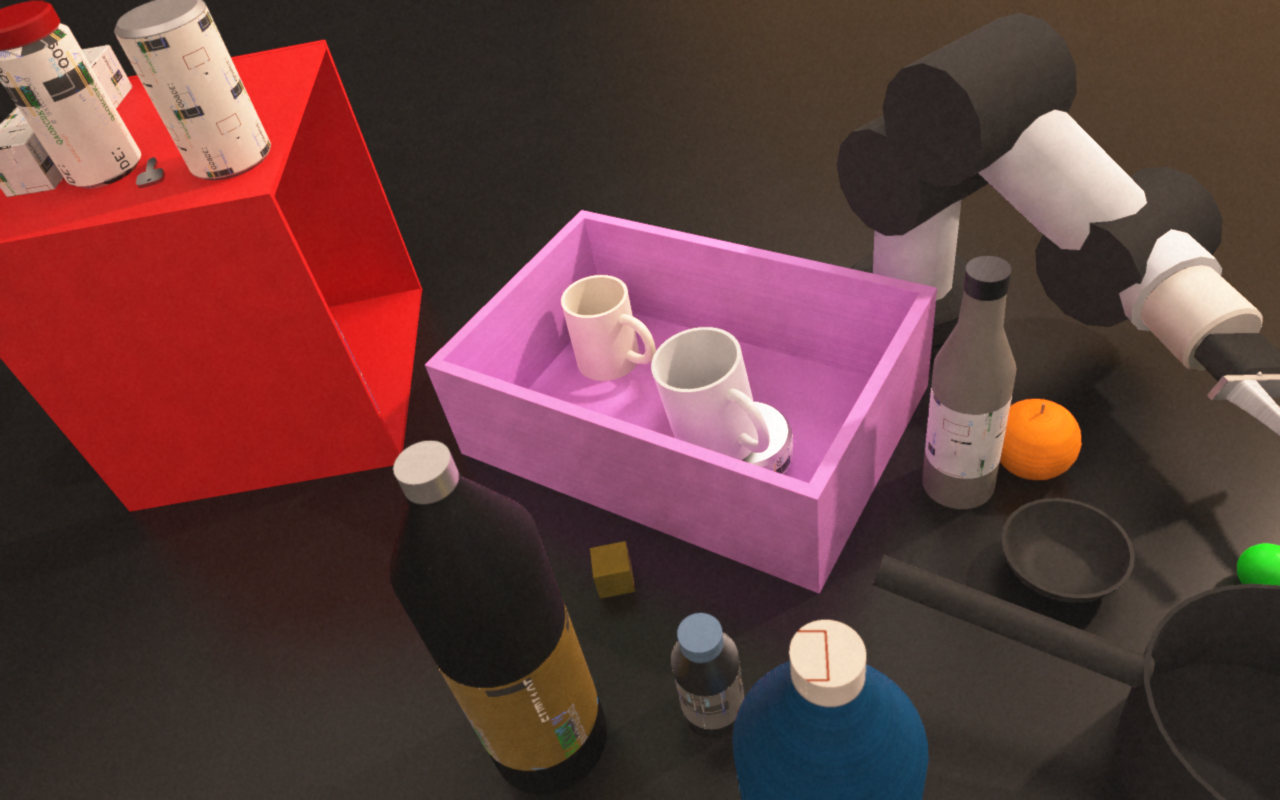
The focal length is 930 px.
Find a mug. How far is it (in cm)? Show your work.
Position in the image: (607, 332)
Opposite edges: (579, 280), (625, 373)
Apparent size = √((625 - 579)² + (373 - 280)²) = 104 px
True size ≈ 10.7 cm
Depth = focal length × true size / apparent size = 930 × 10.7 / 104 = 95.7 cm
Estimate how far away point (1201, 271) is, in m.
0.751
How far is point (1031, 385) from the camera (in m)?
0.877
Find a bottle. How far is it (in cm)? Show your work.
Position in the image: (495, 623)
Opposite edges: (427, 648), (556, 583)
Apparent size = √((556 - 427)² + (648 - 583)²) = 144 px
True size ≈ 8.2 cm
Depth = focal length × true size / apparent size = 930 × 8.2 / 144 = 53.0 cm
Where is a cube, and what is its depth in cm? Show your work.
Position in the image: (612, 569)
Opposite edges: (607, 545), (617, 594)
Apparent size = √((617 - 607)² + (594 - 545)²) = 50 px
True size ≈ 4.1 cm
Depth = focal length × true size / apparent size = 930 × 4.1 / 50 = 76.3 cm
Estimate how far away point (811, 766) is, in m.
0.388
